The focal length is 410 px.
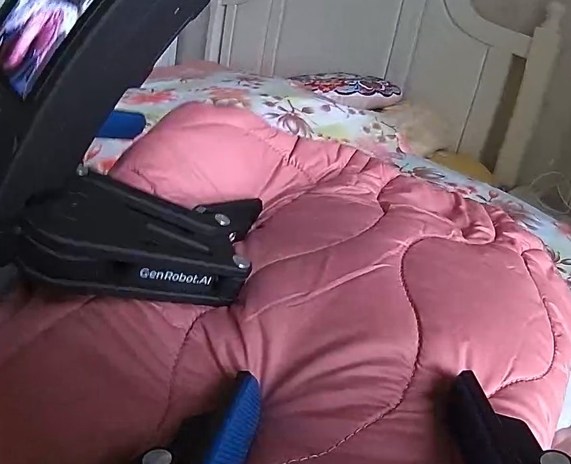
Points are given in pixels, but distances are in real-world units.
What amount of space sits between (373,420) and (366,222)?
10.0 centimetres

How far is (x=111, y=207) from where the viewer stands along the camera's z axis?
5.37 inches

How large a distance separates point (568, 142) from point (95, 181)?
1204 millimetres

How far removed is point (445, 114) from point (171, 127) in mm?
1171

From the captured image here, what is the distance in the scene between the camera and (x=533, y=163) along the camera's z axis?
103.4 centimetres

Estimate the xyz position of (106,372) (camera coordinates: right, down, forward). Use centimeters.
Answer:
(-5.7, 4.1, 11.3)

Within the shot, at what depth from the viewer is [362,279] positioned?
0.481 feet

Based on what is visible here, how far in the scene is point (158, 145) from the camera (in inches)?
7.82

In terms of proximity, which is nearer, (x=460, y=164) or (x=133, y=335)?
(x=133, y=335)

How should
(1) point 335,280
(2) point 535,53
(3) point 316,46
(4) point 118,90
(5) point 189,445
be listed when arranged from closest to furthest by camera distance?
(5) point 189,445 < (4) point 118,90 < (1) point 335,280 < (2) point 535,53 < (3) point 316,46

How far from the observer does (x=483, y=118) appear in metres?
1.094

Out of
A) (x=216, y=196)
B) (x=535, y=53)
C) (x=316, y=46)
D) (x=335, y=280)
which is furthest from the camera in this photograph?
(x=316, y=46)

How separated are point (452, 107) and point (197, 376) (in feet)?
4.119

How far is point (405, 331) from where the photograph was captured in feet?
0.410

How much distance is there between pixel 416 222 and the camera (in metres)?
0.189

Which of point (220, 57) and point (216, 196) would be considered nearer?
point (216, 196)

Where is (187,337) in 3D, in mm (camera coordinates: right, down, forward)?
(-34, 34, 130)

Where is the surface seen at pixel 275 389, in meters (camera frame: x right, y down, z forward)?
(-0.004, 0.047, 0.116)

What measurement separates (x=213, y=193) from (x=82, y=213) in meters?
0.087

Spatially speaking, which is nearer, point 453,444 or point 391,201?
point 453,444

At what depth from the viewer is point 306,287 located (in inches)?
5.69

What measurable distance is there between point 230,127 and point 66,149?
12.3 centimetres

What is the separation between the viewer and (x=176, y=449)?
81 millimetres
